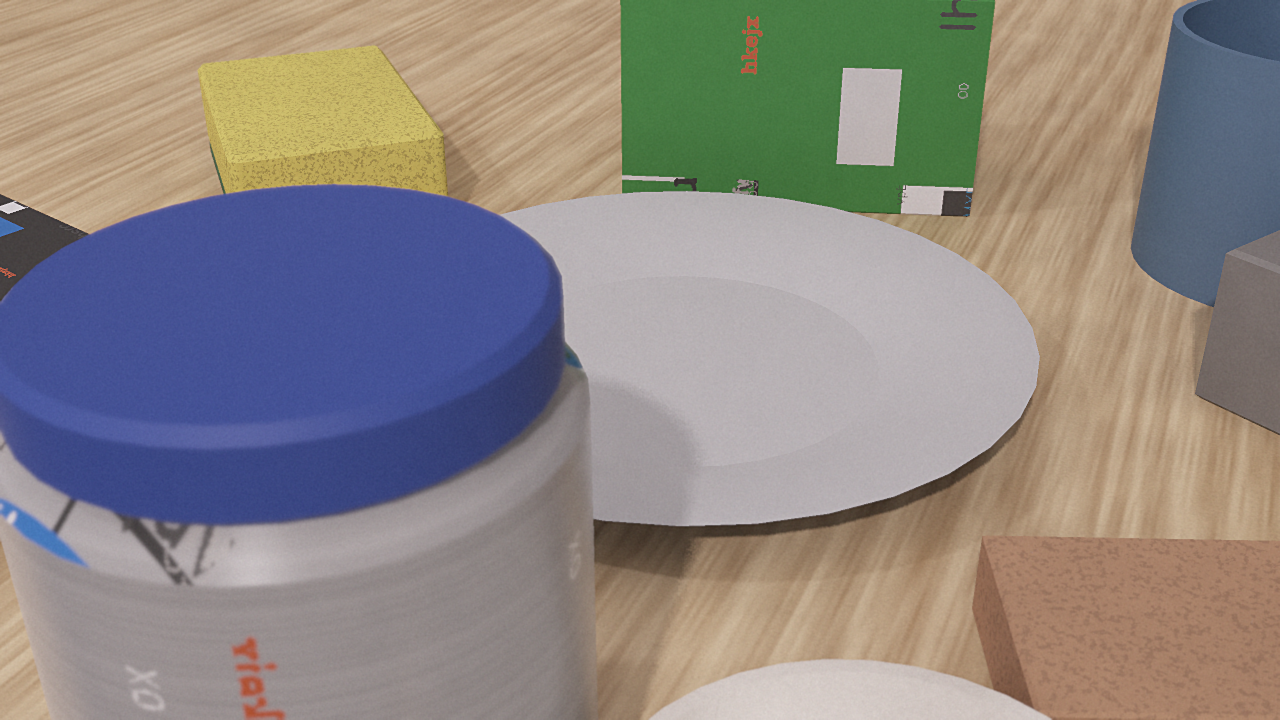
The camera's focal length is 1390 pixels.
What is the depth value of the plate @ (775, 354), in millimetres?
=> The camera's distance to the plate @ (775, 354) comes out to 402 mm.
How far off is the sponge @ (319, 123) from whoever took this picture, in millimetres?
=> The camera's distance to the sponge @ (319, 123) comes out to 479 mm.
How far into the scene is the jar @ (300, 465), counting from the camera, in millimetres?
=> The estimated depth of the jar @ (300, 465) from the camera is 170 mm.
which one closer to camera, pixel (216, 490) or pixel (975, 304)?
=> Between pixel (216, 490) and pixel (975, 304), the one closer to the camera is pixel (216, 490).
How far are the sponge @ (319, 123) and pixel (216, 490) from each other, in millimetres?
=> Measured in 3D, the distance from the sponge @ (319, 123) to pixel (216, 490) is 329 mm.
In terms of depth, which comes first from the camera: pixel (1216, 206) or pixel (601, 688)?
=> Pixel (1216, 206) and pixel (601, 688) differ in depth, and the closer of them is pixel (601, 688).
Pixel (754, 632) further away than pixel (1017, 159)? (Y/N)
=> N
